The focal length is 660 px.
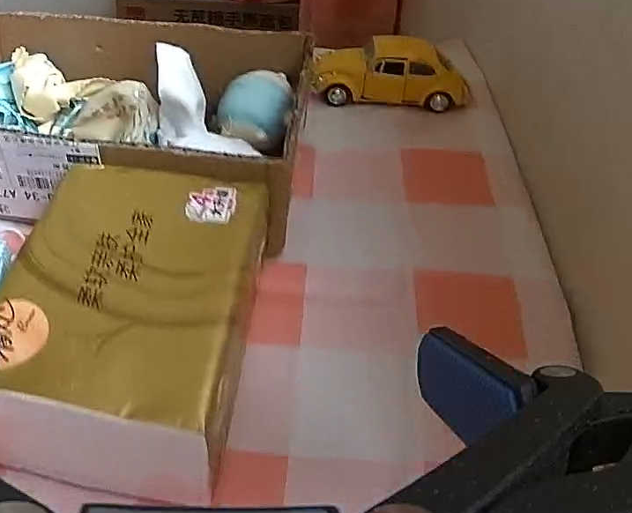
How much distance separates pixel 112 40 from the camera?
0.400 metres

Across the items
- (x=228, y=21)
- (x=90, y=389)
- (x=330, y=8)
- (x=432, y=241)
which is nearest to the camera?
(x=90, y=389)

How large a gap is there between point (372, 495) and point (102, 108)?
0.828 feet

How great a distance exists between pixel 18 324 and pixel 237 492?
0.349 ft

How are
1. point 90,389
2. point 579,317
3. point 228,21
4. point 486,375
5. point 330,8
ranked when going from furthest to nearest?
point 228,21 → point 330,8 → point 579,317 → point 90,389 → point 486,375

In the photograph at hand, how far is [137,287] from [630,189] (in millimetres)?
223

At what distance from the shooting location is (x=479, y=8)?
53.2 centimetres

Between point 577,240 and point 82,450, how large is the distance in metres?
0.265

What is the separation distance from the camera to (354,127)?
17.54 inches

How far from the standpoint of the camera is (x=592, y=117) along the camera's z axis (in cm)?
32.3

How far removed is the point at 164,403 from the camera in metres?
0.207

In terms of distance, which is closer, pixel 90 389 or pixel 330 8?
pixel 90 389

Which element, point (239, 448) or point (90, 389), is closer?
point (90, 389)

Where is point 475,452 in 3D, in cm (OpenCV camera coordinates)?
(2.0, 2.4, 7.6)

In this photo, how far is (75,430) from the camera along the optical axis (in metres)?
0.208

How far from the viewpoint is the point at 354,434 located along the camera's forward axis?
27.1 cm

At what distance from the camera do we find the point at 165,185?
11.20 inches

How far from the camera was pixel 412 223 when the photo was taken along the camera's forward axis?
373mm

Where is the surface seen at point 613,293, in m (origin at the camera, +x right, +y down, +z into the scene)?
(0.144, 0.021, 0.295)

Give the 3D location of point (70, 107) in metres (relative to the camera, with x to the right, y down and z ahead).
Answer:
(-0.144, -0.087, 0.361)

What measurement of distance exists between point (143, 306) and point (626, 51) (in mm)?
249

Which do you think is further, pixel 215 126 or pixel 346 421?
pixel 215 126

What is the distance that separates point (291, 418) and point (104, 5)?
1.263m
